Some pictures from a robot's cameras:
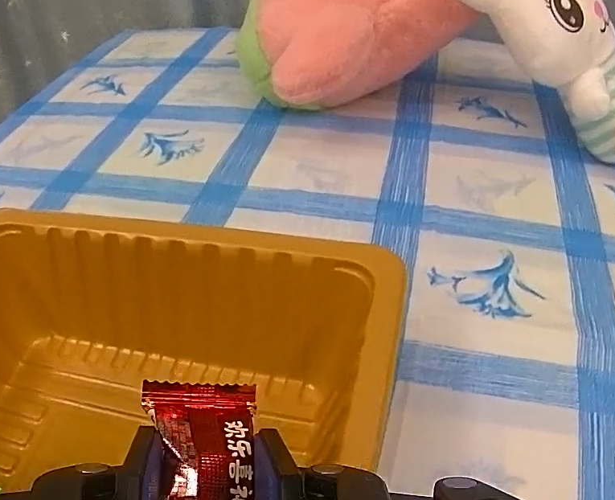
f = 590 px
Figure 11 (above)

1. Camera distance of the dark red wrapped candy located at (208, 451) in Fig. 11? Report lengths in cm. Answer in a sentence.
The camera sees the dark red wrapped candy located at (208, 451) in Fig. 11 at a depth of 13.3cm.
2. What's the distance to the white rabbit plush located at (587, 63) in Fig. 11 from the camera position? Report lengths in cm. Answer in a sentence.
Judging by eye, the white rabbit plush located at (587, 63) in Fig. 11 is 37.1cm from the camera.
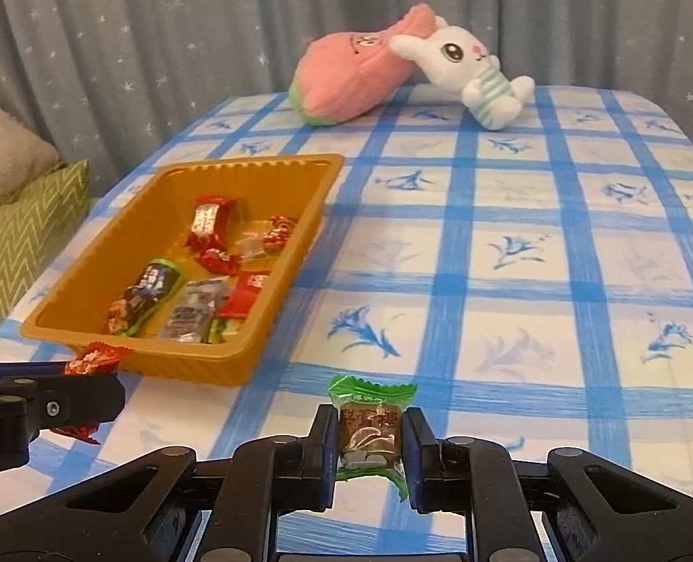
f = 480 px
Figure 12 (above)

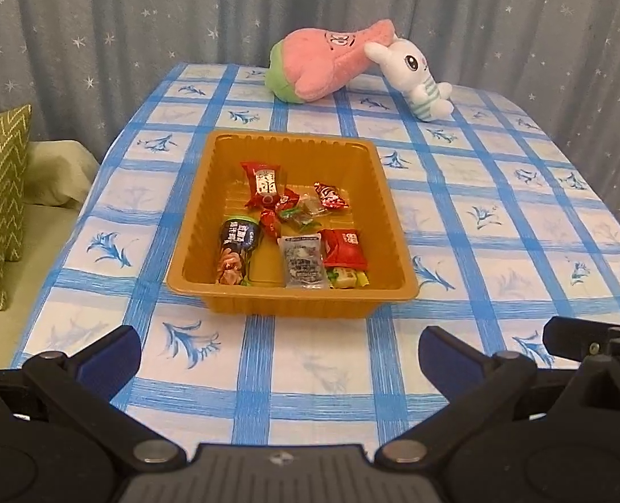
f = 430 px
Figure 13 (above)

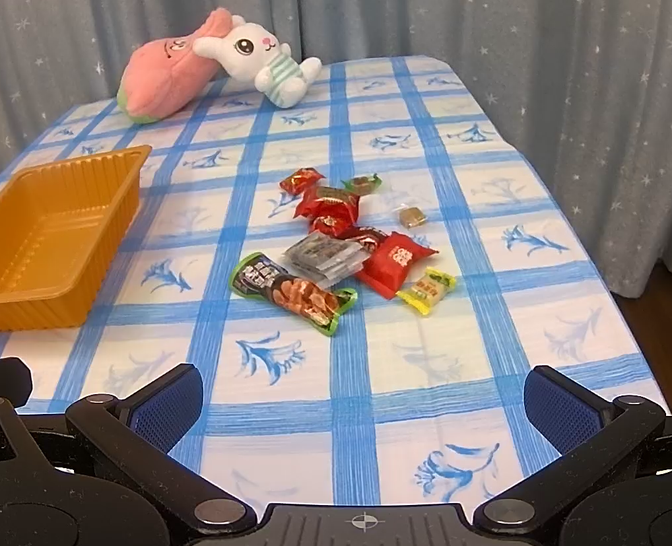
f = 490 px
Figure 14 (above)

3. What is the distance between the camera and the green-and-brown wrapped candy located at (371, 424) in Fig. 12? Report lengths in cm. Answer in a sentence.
The green-and-brown wrapped candy located at (371, 424) in Fig. 12 has a depth from the camera of 13.1cm.
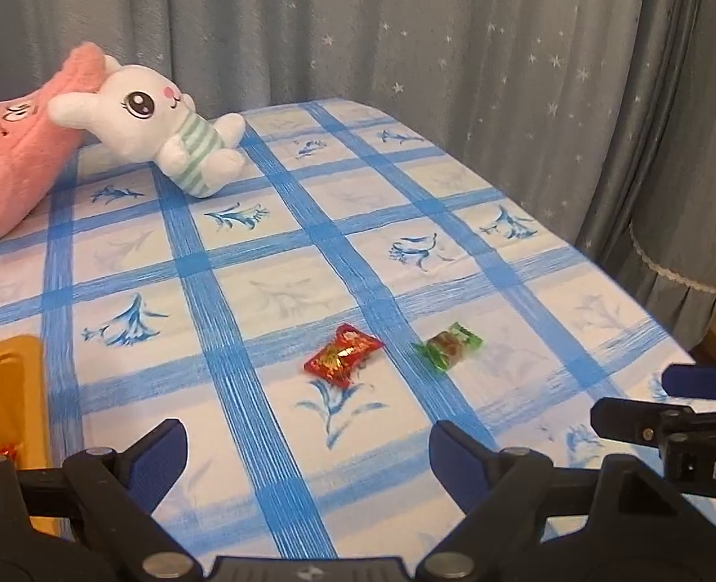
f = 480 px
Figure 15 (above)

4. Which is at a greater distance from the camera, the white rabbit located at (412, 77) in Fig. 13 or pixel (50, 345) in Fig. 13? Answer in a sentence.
Out of the white rabbit located at (412, 77) in Fig. 13 and pixel (50, 345) in Fig. 13, the one further from the camera is the white rabbit located at (412, 77) in Fig. 13.
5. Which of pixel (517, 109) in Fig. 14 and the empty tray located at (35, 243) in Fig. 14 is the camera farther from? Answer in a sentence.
Seen from the camera, of pixel (517, 109) in Fig. 14 and the empty tray located at (35, 243) in Fig. 14 the further one is pixel (517, 109) in Fig. 14.
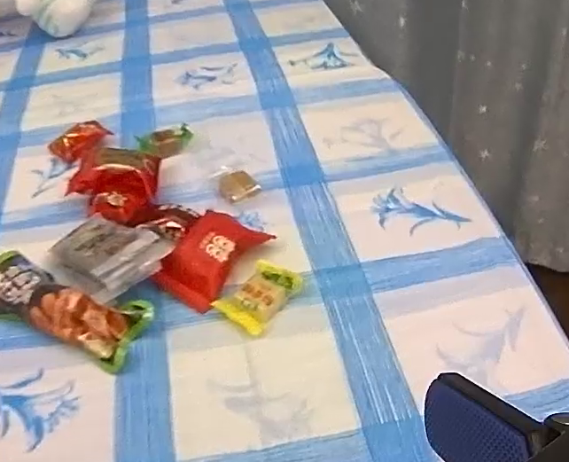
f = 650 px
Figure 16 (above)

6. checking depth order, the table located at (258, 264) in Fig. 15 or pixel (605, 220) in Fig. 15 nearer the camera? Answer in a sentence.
Checking the table located at (258, 264) in Fig. 15 against pixel (605, 220) in Fig. 15, the one with less depth is the table located at (258, 264) in Fig. 15.
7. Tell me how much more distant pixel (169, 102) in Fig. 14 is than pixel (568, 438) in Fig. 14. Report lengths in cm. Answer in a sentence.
The camera's distance to pixel (169, 102) in Fig. 14 is greater than its distance to pixel (568, 438) in Fig. 14 by 65.2cm.
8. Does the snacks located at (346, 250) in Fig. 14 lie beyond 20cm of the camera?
Yes
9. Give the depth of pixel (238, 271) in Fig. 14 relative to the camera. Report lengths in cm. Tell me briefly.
Pixel (238, 271) in Fig. 14 sits 43.6cm from the camera.
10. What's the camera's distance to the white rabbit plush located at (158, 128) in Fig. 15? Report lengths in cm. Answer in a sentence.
The white rabbit plush located at (158, 128) in Fig. 15 sits 38.8cm from the camera.
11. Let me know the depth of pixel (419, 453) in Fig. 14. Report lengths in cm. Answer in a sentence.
Along the camera's viewing axis, pixel (419, 453) in Fig. 14 is 30.2cm out.
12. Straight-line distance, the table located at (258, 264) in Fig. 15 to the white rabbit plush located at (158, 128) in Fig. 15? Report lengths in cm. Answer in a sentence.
The 3D distance between the table located at (258, 264) in Fig. 15 and the white rabbit plush located at (158, 128) in Fig. 15 comes to 15.7cm.
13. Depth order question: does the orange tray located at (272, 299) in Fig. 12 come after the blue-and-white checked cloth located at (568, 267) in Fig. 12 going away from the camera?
No
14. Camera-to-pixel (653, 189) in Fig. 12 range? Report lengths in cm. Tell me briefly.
Measured from the camera, pixel (653, 189) in Fig. 12 is 46.8cm away.
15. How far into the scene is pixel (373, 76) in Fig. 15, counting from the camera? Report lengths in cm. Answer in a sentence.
The estimated depth of pixel (373, 76) in Fig. 15 from the camera is 78.6cm.
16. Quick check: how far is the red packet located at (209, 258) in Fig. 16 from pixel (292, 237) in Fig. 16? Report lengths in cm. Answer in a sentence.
In the real scene, the red packet located at (209, 258) in Fig. 16 and pixel (292, 237) in Fig. 16 are separated by 6.3cm, point to point.
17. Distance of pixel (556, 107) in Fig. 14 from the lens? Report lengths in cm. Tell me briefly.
The depth of pixel (556, 107) in Fig. 14 is 108.2cm.
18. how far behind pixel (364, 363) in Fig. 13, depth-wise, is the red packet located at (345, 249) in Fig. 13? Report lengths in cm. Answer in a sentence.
The camera's distance to the red packet located at (345, 249) in Fig. 13 is greater than its distance to pixel (364, 363) in Fig. 13 by 7.3cm.
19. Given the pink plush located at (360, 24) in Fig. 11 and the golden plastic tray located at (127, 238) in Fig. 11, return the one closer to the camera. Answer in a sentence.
In the comparison between the pink plush located at (360, 24) in Fig. 11 and the golden plastic tray located at (127, 238) in Fig. 11, the closer to the camera is the golden plastic tray.
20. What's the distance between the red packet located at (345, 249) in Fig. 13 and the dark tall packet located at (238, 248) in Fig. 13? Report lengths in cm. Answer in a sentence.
The 3D distance between the red packet located at (345, 249) in Fig. 13 and the dark tall packet located at (238, 248) in Fig. 13 comes to 11.2cm.
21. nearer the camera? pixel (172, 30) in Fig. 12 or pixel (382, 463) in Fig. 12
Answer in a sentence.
Pixel (172, 30) in Fig. 12 and pixel (382, 463) in Fig. 12 differ in depth, and the closer of them is pixel (382, 463) in Fig. 12.
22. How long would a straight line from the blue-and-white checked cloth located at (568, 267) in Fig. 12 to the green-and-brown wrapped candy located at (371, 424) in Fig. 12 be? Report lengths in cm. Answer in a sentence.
The straight-line distance between the blue-and-white checked cloth located at (568, 267) in Fig. 12 and the green-and-brown wrapped candy located at (371, 424) in Fig. 12 is 32.5cm.
